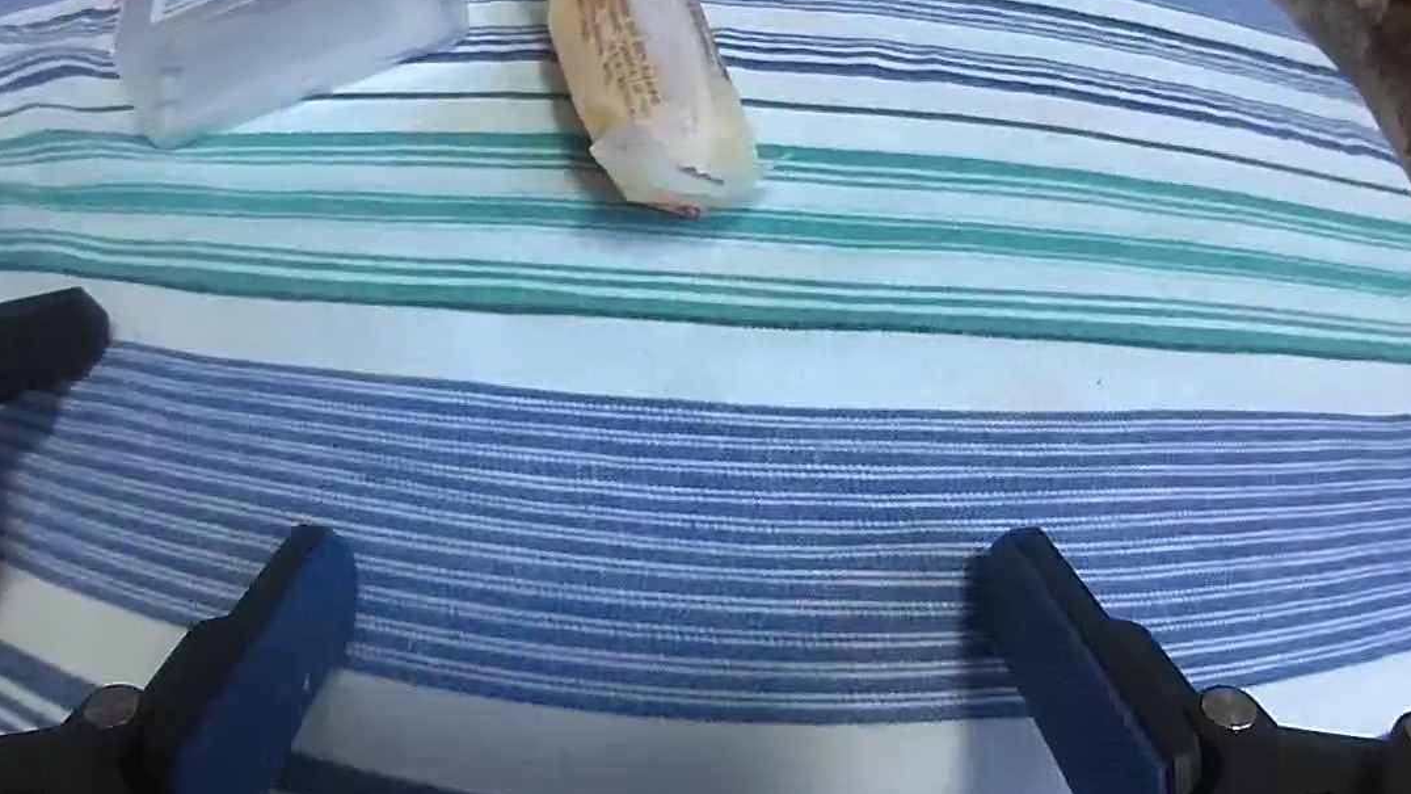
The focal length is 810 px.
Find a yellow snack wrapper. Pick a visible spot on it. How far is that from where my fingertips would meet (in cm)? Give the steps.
Where the fingertips would meet: at (667, 534), depth ≈ 12.9 cm
Yellow snack wrapper: at (651, 87), depth ≈ 13.9 cm
Forward = object depth - fingertip depth = 13.9 - 12.9 = 1.0 cm
Right of the fingertips ≈ -0.3 cm
Down from the fingertips ≈ -7.6 cm
Straight-line distance = √(forward² + right² + down²) = √(1.0² + (-0.3)² + (-7.6)²) = 7.7 cm
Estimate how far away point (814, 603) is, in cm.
11.1
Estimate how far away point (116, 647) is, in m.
0.104
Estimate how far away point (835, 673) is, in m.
0.105
